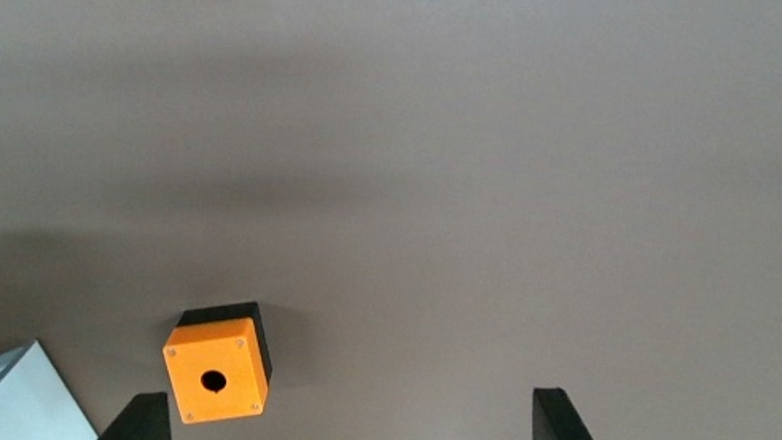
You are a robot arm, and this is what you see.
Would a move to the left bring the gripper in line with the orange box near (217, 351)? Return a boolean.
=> true
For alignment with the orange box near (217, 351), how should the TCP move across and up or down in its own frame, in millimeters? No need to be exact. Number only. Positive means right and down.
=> (-134, 131)
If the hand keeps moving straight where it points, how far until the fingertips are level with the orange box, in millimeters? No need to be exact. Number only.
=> 346
